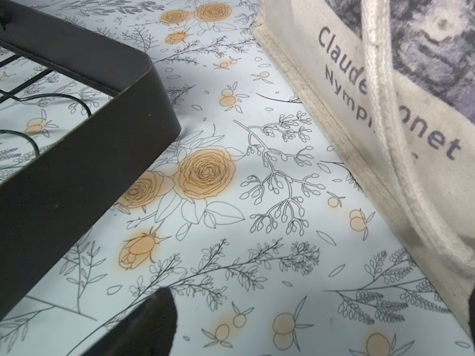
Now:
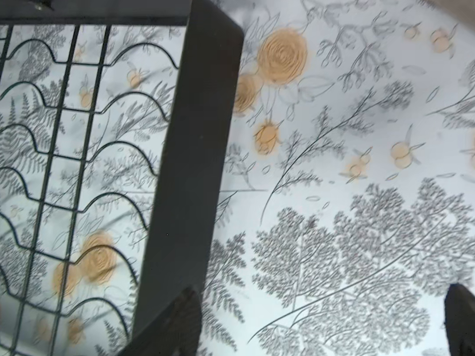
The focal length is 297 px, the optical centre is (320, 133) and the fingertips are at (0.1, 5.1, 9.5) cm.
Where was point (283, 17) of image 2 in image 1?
[226, 140]
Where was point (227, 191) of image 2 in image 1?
[41, 301]
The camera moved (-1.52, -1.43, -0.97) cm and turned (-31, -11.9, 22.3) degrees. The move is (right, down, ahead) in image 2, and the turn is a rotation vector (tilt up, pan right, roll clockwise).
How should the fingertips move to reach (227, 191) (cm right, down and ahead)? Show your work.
In image 1: (41, 301)
Lens distortion: small, but non-square pixels can throw off triangulation
Depth ≈ 21.6 cm
Right of the camera ≈ -6.8 cm
Down from the camera ≈ 3.9 cm
Offset = (right, down, depth) - fingertips = (-6.8, 3.9, 21.6) - (0.1, 5.1, 9.5) = (-6.9, -1.2, 12.1) cm
Between the fingers? no
